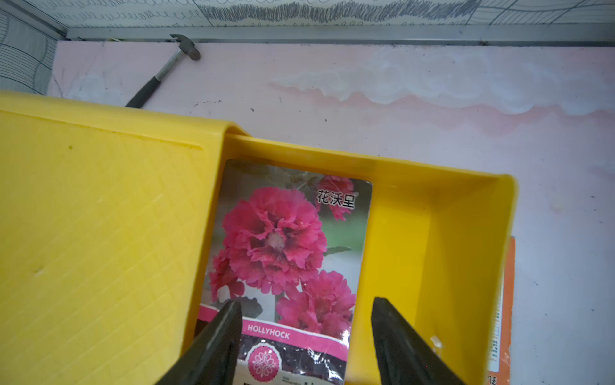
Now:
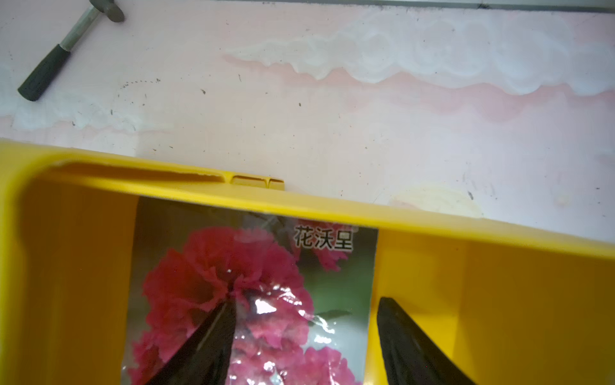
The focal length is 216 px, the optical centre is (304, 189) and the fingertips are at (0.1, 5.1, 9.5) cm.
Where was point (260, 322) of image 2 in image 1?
[292, 250]
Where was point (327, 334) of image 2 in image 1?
[334, 262]
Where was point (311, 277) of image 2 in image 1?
[324, 222]
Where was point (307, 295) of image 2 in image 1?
[323, 235]
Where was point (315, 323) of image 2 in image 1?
[327, 254]
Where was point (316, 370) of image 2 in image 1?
[326, 285]
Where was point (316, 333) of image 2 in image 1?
[327, 260]
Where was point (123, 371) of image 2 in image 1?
[206, 274]
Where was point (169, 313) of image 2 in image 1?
[237, 238]
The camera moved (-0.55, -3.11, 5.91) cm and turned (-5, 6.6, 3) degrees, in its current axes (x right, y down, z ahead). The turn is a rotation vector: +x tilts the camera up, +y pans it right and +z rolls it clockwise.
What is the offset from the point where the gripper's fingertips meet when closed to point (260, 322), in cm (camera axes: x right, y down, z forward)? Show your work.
Same point in image 1: (292, 250)
Lens distortion: small
Corrected for the turn = (292, 250) rotated by (5, -6.6, -3) degrees = (270, 232)
Parallax in y = 232 - 322 = -90 px
Pixels from centre = 232 - 189 = 43 px
Depth = (focal length · move down - pixels from centre · move ahead) / parallax = (216 · (-3.11) - 43 · 5.91) / (-90) = (-671.76 - 254.13) / (-90) = -925.89 / (-90) = 10.3 cm
Right of the camera ≈ -2.1 cm
Down from the camera ≈ 5.9 cm
Offset = (right, down, depth) - fingertips = (-2.1, 5.9, 10.3) - (0.1, 5.1, 9.5) = (-2.2, 0.8, 0.8) cm
Is that point where the fingertips would close? maybe
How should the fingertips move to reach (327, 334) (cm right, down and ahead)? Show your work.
Same point in image 1: (334, 262)
Lens distortion: small
Corrected for the turn = (334, 262) rotated by (5, -6.6, -3) degrees = (312, 240)
Parallax in y = 240 - 334 = -94 px
Pixels from centre = 240 - 189 = 51 px
Depth = (focal length · move down - pixels from centre · move ahead) / parallax = (216 · (-3.11) - 51 · 5.91) / (-94) = (-671.76 - 301.41) / (-94) = -973.17 / (-94) = 10.4 cm
Right of the camera ≈ 1.1 cm
Down from the camera ≈ 6.5 cm
Offset = (right, down, depth) - fingertips = (1.1, 6.5, 10.4) - (0.1, 5.1, 9.5) = (1.0, 1.4, 0.9) cm
Is that point where the fingertips would close? maybe
